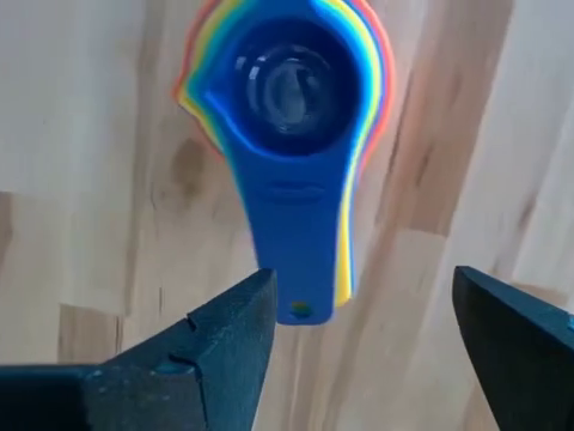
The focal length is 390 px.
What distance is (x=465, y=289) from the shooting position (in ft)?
0.30

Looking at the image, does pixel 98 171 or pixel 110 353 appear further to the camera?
pixel 110 353

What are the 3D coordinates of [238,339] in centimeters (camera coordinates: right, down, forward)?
(-0.9, 2.3, 7.4)

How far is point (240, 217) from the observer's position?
23.0 centimetres

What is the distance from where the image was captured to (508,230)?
0.21m

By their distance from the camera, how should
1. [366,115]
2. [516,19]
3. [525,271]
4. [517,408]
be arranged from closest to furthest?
[517,408], [366,115], [516,19], [525,271]

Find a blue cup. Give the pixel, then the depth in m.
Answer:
(288,97), 0.151 m

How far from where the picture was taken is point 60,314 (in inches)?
10.18

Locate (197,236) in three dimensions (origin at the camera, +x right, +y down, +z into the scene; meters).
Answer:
(-0.051, 0.012, 0.236)

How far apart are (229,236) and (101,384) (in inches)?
7.71

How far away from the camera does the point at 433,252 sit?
0.22 m

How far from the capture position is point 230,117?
5.83 inches

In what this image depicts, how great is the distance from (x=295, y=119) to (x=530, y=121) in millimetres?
137

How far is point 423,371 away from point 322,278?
4.95 inches

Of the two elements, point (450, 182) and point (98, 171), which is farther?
point (98, 171)

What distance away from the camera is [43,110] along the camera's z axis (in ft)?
0.76

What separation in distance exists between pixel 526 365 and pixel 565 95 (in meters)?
0.19

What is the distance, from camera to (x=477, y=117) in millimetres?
200
